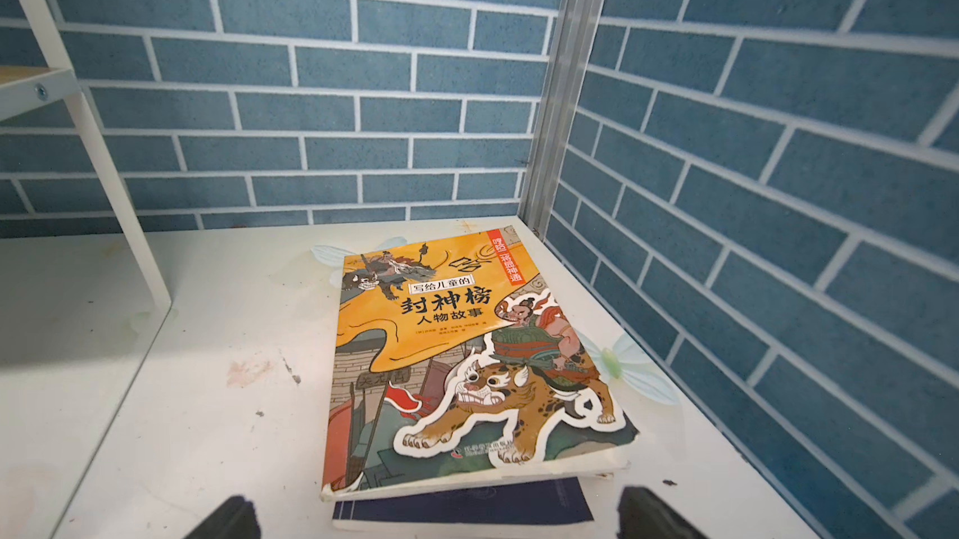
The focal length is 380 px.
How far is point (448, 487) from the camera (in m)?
0.201
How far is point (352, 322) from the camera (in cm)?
30.8
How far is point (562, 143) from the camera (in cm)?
48.1
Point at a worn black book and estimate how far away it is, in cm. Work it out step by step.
Location: (537, 510)
Opposite edges: (374, 530), (588, 507)
Size in the image = √((588 - 374)² + (530 - 507)²) = 215 px
Real size ≈ 11.5 cm
Distance = focal length × real size / size in the image = 380 × 11.5 / 215 = 20.3 cm
